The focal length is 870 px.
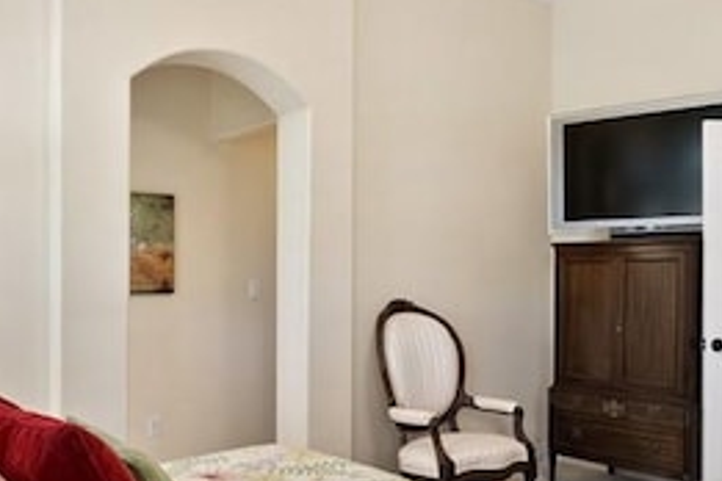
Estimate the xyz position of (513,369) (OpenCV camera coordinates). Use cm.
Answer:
(95, 80, 526)

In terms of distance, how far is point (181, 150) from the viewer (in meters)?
5.39

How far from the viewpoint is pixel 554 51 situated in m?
5.56

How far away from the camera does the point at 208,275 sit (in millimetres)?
5471

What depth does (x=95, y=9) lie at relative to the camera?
3.76m

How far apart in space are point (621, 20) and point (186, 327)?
320cm

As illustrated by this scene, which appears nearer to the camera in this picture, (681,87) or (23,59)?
(23,59)

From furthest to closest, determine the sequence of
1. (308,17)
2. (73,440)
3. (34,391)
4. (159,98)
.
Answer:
(159,98)
(308,17)
(34,391)
(73,440)

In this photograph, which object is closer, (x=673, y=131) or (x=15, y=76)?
(x=15, y=76)

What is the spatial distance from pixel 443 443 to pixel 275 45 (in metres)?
2.08

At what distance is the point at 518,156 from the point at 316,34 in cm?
157

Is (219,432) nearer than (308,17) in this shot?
No

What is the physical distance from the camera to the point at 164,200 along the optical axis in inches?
208

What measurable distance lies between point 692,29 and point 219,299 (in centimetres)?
324

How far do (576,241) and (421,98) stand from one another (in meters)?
1.24

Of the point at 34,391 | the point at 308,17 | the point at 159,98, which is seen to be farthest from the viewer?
the point at 159,98

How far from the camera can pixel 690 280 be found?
4270 mm

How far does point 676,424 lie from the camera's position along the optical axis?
4.22m

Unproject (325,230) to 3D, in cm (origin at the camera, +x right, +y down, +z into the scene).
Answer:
(-17, -4, 444)

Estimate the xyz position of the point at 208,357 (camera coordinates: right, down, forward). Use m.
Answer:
(-0.92, 0.74, 5.42)

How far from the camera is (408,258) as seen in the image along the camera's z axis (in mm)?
4818

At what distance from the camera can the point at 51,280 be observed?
3.64 meters

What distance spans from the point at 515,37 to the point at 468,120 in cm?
69
